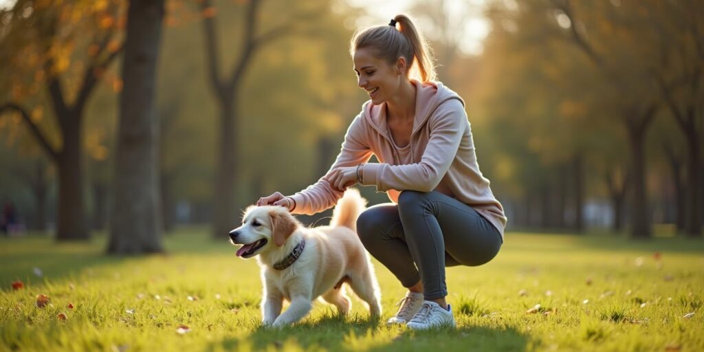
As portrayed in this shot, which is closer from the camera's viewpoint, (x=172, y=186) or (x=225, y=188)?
(x=225, y=188)

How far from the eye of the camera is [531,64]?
23.4 metres

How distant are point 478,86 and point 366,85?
26.7 m

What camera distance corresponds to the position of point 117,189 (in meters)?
11.8

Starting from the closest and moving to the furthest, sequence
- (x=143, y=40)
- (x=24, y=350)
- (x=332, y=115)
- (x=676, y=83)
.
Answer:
(x=24, y=350) → (x=143, y=40) → (x=676, y=83) → (x=332, y=115)

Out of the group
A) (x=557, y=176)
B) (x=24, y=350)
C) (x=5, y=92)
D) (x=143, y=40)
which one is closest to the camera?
(x=24, y=350)

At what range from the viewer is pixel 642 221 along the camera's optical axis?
842 inches

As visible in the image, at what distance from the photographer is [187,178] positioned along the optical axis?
31234mm

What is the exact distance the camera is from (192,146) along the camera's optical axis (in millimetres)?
24844

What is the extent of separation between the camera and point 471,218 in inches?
166

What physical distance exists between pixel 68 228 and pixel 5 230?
34.9 feet

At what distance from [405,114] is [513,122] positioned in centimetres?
2451

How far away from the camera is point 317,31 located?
64.9 feet

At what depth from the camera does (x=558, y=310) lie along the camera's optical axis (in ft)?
15.6

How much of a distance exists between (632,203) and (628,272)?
48.7ft

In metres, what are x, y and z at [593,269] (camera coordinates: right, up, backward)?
(3.28, -1.27, -9.43)

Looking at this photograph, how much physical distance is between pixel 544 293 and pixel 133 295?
351 cm

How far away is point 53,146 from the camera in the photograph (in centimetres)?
1858

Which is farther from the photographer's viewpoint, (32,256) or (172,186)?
(172,186)

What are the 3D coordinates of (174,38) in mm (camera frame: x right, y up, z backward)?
(-5526, 4302, -21672)

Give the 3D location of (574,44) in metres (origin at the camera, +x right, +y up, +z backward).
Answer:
(6.89, 4.08, -21.50)

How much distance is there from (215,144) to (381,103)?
21056 mm
